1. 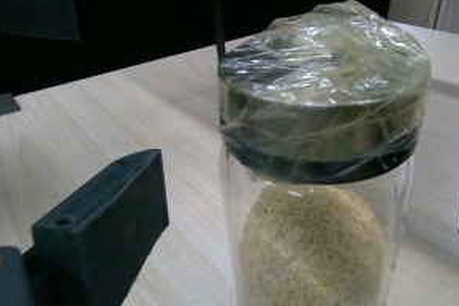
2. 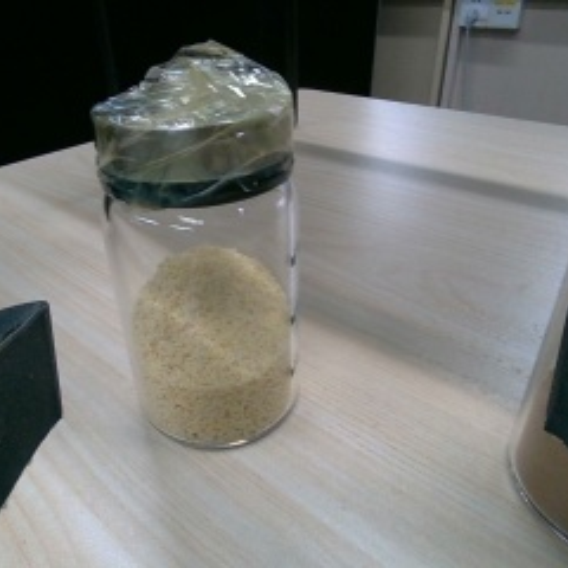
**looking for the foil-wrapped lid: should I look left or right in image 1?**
right

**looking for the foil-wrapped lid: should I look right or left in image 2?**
left

